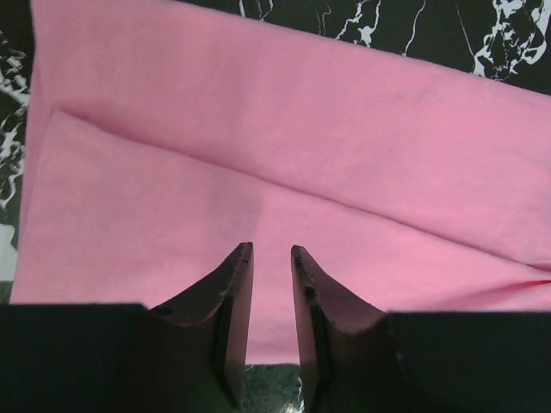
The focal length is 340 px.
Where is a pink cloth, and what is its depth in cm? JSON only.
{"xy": [194, 131], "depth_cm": 17.7}
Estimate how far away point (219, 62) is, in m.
0.175
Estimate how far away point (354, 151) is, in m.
0.205
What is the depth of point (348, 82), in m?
0.196
